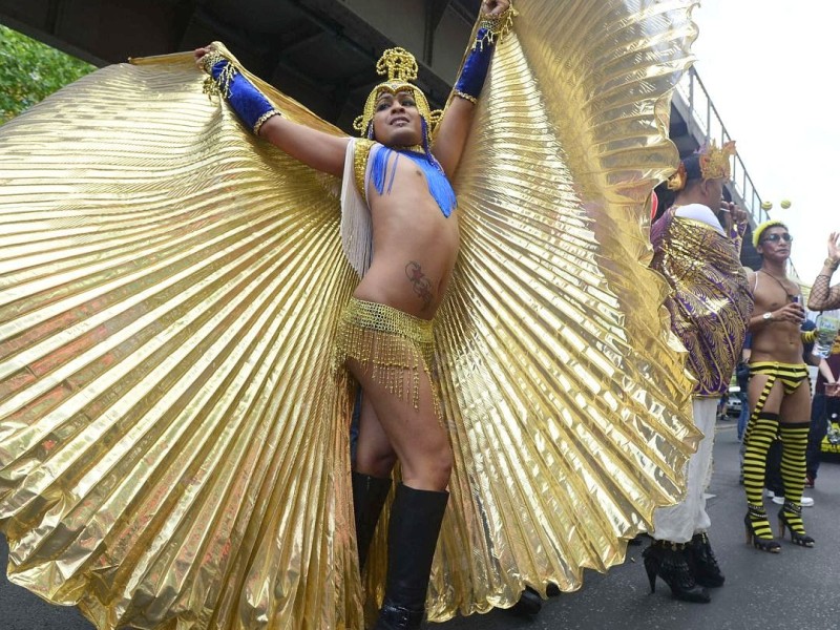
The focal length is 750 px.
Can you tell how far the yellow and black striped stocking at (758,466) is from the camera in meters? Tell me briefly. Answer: 3.97 m or so.
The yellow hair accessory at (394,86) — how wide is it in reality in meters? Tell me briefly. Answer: 0.24 m wide.
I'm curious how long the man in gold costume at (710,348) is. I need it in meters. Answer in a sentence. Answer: My estimate is 1.97 m.
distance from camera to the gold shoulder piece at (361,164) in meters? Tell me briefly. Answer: Around 2.33 m.
